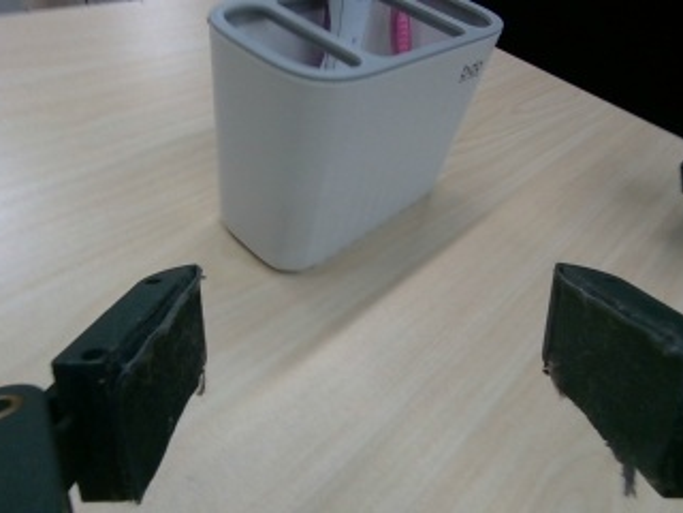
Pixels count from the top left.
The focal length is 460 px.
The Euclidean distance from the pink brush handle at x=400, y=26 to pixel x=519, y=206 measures 15 cm.
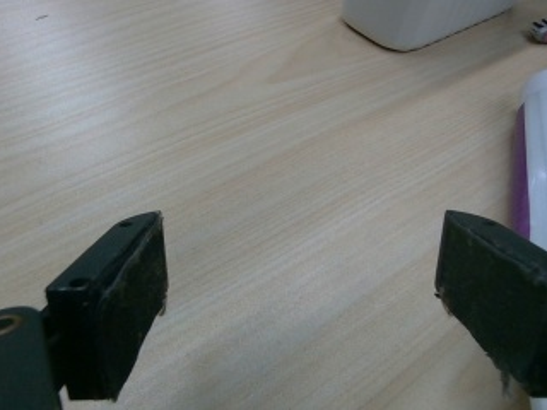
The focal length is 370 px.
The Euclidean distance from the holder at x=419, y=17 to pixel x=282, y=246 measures 18 cm.
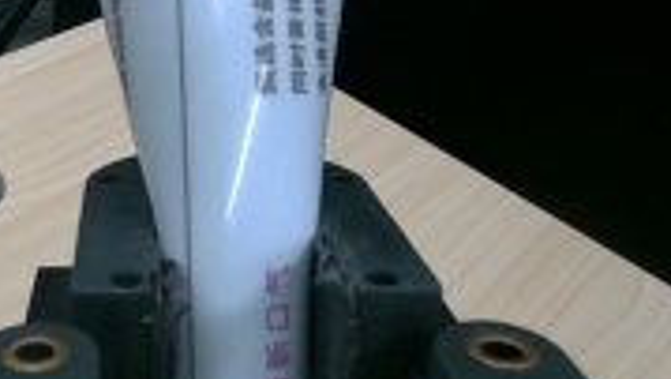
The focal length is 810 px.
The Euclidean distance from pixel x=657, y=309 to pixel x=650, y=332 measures 2 cm.
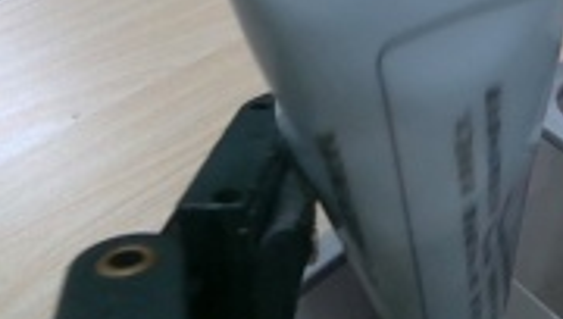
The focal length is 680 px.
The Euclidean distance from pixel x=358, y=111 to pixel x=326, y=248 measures 6 cm.
